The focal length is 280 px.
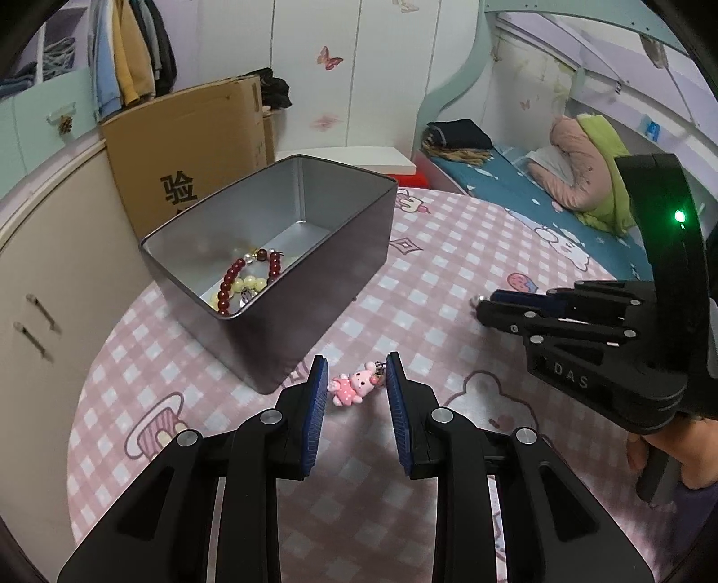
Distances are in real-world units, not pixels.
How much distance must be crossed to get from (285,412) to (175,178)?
0.80 metres

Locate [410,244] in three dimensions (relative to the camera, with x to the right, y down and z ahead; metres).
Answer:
(0.045, -0.042, 0.238)

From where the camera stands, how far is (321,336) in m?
0.17

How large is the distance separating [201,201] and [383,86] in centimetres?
140.9

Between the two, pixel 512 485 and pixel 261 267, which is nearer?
pixel 512 485

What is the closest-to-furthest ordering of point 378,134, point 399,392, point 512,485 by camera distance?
1. point 512,485
2. point 399,392
3. point 378,134

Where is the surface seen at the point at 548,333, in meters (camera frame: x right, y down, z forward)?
(0.099, 0.021, 0.119)

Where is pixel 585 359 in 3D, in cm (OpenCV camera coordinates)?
(10.0, 2.9, 9.0)

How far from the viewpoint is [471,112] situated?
1.27m

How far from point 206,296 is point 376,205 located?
0.442ft

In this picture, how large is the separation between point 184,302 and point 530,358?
0.17 metres

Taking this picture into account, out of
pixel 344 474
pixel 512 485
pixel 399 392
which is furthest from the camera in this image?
pixel 344 474

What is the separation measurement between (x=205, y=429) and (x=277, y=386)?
49 millimetres

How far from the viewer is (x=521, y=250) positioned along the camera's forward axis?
0.25 m

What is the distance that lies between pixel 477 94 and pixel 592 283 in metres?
1.62

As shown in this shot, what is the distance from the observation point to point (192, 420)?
121mm

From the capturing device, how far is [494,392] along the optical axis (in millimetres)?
147

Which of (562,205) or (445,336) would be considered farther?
(562,205)

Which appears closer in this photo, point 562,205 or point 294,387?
point 294,387

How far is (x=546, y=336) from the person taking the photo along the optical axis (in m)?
0.11

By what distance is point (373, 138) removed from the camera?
1.34 m

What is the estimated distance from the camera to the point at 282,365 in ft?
0.45

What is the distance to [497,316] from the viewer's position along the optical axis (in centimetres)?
16.0
